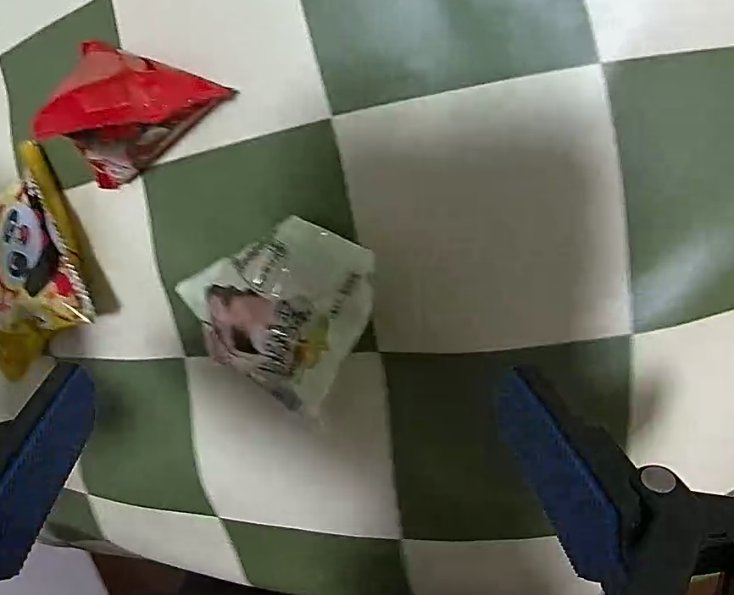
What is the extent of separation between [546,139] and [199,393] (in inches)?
6.59

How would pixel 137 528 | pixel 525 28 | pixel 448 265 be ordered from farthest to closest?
pixel 137 528
pixel 448 265
pixel 525 28

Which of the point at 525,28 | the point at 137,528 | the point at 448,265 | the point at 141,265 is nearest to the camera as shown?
the point at 525,28

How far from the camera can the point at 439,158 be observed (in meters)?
0.15

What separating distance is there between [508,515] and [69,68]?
26.2cm

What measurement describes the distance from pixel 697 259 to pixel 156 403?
22.6 cm

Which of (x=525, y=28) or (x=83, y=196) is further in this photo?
(x=83, y=196)

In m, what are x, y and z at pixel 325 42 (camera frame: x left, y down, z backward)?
(0.012, -0.080, -0.151)

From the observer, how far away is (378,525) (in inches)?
8.29

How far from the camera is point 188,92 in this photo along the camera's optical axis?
16.1 cm

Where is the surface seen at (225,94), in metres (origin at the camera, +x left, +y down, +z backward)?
(0.048, -0.069, -0.165)

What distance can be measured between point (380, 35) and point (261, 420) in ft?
0.50

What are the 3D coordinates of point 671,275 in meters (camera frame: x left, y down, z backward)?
(-0.100, -0.004, -0.150)

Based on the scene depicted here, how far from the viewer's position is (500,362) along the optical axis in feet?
0.57

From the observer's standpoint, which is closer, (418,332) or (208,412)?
(418,332)

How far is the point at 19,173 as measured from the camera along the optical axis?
207 millimetres

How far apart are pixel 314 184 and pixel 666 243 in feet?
0.39

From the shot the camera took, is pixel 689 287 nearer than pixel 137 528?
Yes

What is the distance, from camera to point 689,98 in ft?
0.43

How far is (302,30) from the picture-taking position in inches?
5.97

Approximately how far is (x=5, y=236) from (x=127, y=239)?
0.290ft

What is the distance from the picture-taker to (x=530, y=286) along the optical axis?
16.1 centimetres

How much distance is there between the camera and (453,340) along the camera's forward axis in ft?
0.57
